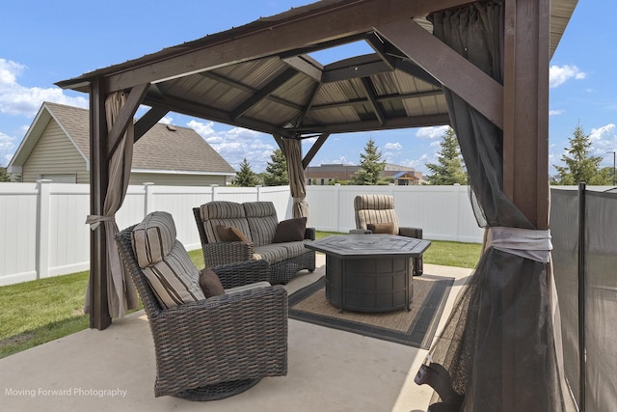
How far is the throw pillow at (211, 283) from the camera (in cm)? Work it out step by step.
Opposite edges: (203, 269), (216, 296)
Physical span: about 23.1 cm
Span in pixels = sqrt((216 - 203)^2 + (296 - 269)^2) = 30 px
Focal length: about 340 px
Distance from the camera = focal length * physical span / span in pixels = 340 * 23.1 / 30 = 261.8 cm
